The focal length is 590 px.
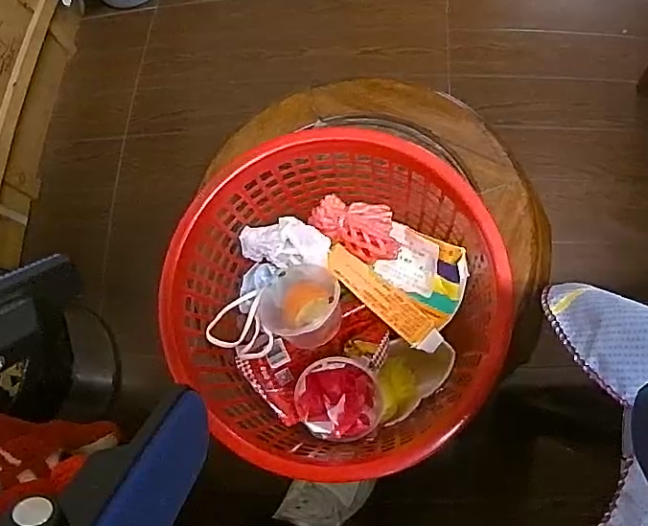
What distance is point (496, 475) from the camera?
2.630ft

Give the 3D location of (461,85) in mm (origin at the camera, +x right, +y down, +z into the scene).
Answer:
(232, -307, 969)

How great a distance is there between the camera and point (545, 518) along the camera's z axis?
775 mm

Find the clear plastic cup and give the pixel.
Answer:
[304, 305]

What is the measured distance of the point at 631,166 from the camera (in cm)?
87.8

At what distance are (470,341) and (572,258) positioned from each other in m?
0.57

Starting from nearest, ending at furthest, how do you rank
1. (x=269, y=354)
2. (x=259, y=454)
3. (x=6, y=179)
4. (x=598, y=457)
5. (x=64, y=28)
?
(x=259, y=454)
(x=269, y=354)
(x=598, y=457)
(x=6, y=179)
(x=64, y=28)

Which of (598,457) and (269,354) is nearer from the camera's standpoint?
(269,354)

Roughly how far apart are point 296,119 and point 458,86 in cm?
50.8

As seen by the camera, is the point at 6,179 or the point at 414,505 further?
the point at 6,179

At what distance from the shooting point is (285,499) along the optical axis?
80.6 cm

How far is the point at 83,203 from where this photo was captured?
102.4cm

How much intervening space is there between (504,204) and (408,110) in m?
0.13

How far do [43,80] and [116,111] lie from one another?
0.544 feet

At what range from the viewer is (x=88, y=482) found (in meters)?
0.08

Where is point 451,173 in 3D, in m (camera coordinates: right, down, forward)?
(0.072, -0.050, 0.326)

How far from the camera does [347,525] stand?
2.691ft

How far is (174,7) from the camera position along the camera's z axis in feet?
3.64
